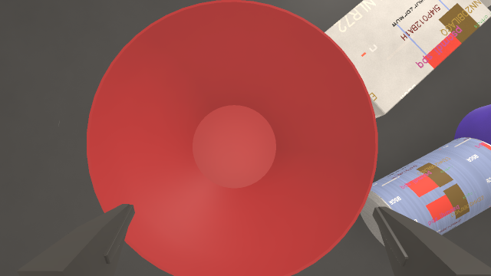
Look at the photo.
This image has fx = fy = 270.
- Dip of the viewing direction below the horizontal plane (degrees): 81
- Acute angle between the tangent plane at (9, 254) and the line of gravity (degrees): 90
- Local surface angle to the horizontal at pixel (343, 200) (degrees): 58
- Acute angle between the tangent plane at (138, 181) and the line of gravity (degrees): 36
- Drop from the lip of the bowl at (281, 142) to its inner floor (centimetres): 8.4
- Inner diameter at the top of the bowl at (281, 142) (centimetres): 21.4
